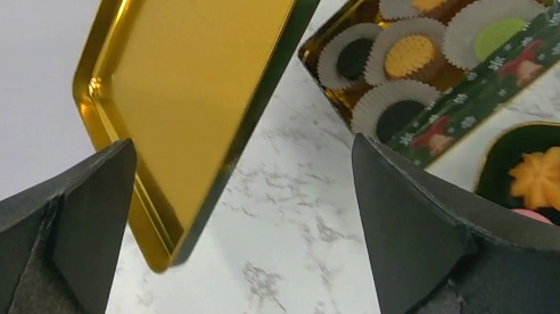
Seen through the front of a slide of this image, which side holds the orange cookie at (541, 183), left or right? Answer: right
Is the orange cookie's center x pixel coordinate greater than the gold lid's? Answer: yes
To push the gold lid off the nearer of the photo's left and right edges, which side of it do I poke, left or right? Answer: right
